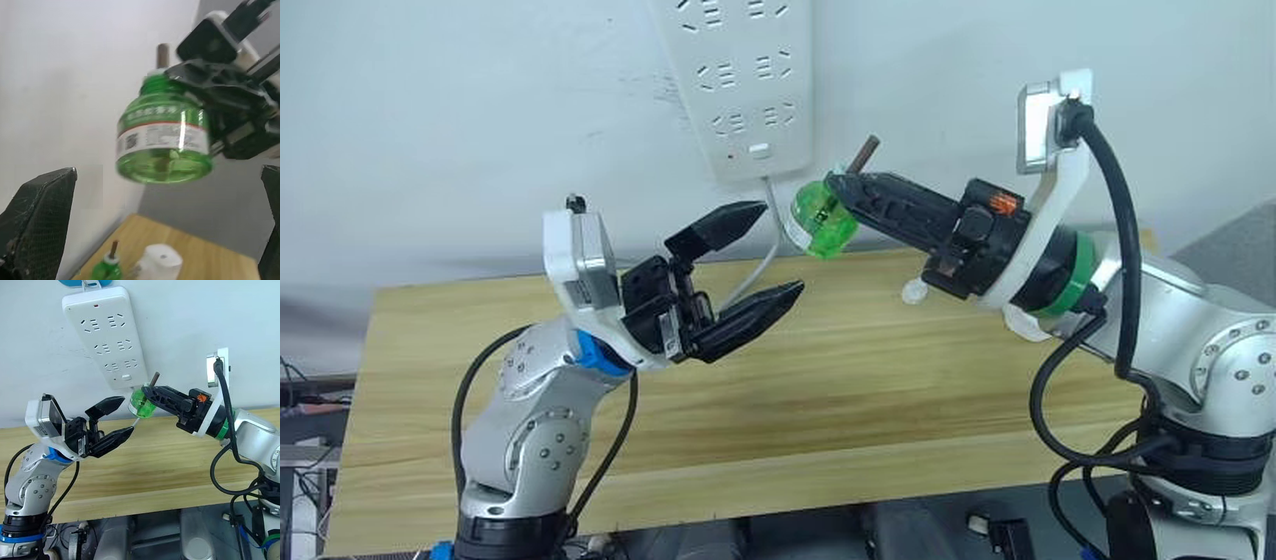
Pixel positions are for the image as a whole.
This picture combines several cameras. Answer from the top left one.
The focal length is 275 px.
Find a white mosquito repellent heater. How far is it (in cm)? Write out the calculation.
Pixel: (157, 265)
Edges: (141, 258), (178, 273)
Apparent size = sqrt((178 - 141)^2 + (273 - 258)^2) = 40 px
Physical size: about 5.6 cm
Depth = focal length * physical size / apparent size = 275 * 5.6 / 40 = 38.5 cm
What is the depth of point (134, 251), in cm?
43.4
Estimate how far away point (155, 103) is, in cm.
12.9
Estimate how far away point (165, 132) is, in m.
0.123
